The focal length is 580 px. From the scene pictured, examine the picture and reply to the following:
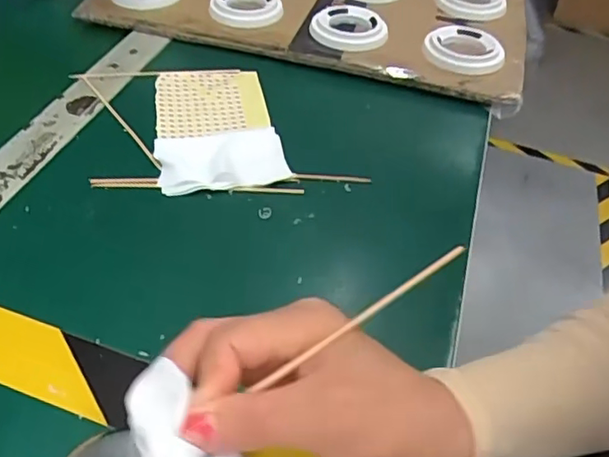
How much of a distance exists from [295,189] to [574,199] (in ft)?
5.088

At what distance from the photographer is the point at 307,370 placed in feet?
0.729

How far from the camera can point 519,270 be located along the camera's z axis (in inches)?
60.49

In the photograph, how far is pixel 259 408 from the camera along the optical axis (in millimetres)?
206

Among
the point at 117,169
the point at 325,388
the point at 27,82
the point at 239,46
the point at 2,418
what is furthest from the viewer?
the point at 27,82

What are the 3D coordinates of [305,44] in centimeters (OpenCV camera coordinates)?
(0.1, -17.1, 53.8)

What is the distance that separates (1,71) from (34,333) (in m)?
0.584

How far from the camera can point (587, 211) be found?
1727mm

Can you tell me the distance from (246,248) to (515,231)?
1.356 metres

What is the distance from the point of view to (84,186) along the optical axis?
15.61 inches

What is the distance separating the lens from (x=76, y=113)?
1.515 ft

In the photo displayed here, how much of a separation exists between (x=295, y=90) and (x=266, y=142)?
5.21 inches

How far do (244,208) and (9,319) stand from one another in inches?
6.38

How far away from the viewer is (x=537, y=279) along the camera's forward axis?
61.75 inches

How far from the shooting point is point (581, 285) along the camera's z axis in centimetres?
159.3

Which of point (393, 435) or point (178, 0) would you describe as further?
point (178, 0)

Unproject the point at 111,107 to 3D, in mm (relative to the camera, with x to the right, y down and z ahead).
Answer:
(-160, -100, 468)

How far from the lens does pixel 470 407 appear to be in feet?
0.783

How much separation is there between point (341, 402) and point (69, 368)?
0.165 m

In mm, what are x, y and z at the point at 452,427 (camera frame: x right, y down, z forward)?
(56, 76, 230)

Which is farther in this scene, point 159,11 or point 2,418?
point 159,11

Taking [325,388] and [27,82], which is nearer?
[325,388]

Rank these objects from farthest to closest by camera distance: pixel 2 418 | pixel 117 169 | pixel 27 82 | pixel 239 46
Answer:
1. pixel 27 82
2. pixel 239 46
3. pixel 117 169
4. pixel 2 418
